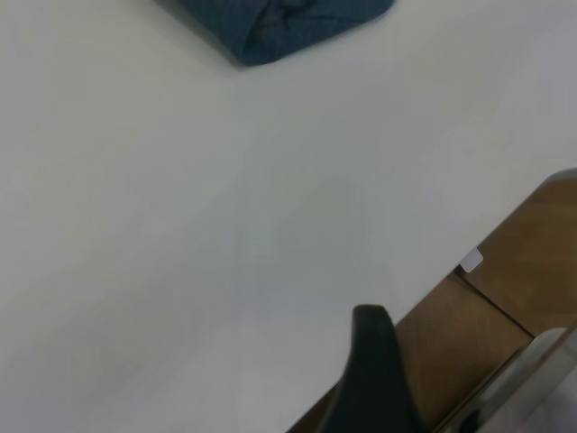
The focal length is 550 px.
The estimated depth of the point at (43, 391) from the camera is 383 mm.
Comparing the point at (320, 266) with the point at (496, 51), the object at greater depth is the point at (496, 51).
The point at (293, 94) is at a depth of 491 mm.
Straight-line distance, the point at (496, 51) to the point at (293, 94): 193 mm.
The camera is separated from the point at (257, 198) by 448 mm.
